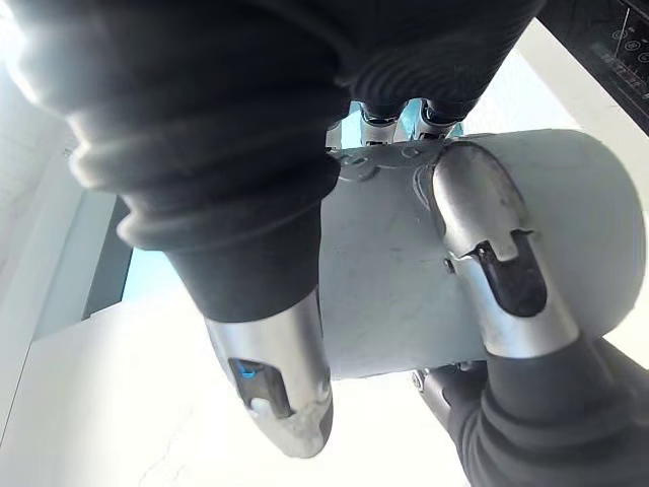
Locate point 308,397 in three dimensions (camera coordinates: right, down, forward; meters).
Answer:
(-0.002, 0.036, 0.078)

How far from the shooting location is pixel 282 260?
6.8cm

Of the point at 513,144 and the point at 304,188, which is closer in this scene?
the point at 304,188

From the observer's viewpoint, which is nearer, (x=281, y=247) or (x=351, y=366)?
(x=281, y=247)

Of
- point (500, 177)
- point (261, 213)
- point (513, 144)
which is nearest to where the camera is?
point (261, 213)

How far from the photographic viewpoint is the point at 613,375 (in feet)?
0.250

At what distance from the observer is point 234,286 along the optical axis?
6.7 cm

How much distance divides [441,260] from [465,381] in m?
0.062

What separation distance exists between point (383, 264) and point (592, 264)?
62mm

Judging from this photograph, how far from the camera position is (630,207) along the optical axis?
0.304 feet

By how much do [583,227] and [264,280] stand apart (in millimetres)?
96

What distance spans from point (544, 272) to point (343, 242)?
52 mm

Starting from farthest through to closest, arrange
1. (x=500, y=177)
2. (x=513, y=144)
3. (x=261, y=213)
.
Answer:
1. (x=513, y=144)
2. (x=500, y=177)
3. (x=261, y=213)

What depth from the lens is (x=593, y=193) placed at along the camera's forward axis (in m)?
0.094

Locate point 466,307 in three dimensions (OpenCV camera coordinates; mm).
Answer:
(45, 16, 92)

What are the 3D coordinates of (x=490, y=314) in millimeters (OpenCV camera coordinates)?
(47, 16, 83)

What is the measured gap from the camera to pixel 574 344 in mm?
78

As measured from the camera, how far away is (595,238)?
0.091m

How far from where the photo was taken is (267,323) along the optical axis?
7.1 cm

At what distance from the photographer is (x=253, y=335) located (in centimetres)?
7.1

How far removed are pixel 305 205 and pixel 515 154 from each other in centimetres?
8.0

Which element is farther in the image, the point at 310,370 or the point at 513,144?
the point at 513,144
